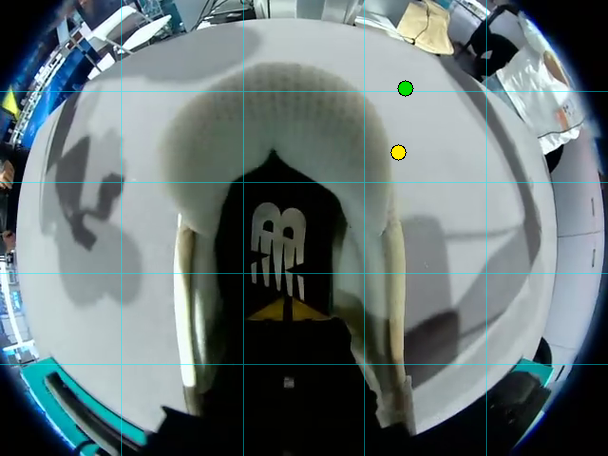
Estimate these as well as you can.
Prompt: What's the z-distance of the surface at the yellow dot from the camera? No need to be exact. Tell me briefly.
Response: Somewhere near 15 centimeters.

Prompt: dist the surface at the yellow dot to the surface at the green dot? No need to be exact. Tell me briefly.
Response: Looks like 10 centimeters.

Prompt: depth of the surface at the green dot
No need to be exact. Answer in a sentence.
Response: The surface at the green dot sits about 16 centimeters away.

